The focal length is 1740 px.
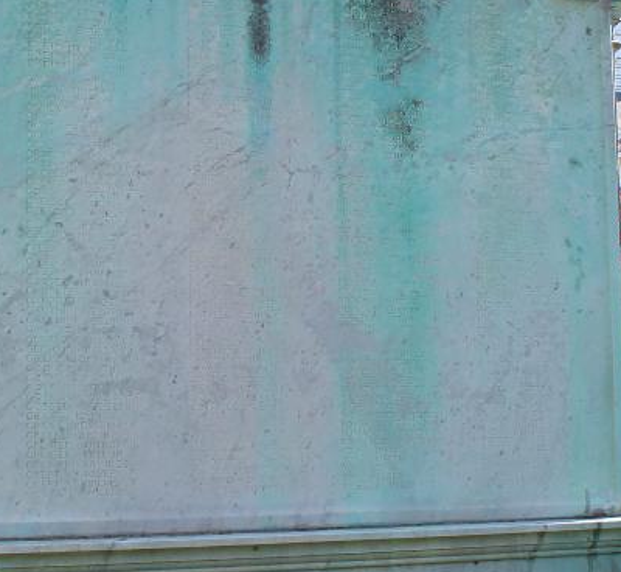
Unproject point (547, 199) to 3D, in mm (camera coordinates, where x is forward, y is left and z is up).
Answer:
(8218, -1114, 408)

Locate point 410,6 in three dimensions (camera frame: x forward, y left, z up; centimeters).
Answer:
(786, -45, 127)

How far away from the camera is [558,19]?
8.40 metres

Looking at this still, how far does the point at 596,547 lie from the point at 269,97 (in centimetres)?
254

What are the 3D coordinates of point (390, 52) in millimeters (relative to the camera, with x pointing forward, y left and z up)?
(7763, -358, 1048)

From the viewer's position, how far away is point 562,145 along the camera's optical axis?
27.3 feet

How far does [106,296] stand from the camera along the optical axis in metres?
6.94

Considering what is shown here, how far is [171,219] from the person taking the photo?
7118 mm

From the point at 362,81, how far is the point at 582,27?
1437 millimetres

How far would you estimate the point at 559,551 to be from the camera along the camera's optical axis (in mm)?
7882

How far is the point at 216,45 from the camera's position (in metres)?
7.31

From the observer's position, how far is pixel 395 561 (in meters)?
7.41

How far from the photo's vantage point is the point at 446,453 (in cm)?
771

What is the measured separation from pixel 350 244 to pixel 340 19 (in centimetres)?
100

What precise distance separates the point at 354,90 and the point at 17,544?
2.49 meters

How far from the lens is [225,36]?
7.34 metres
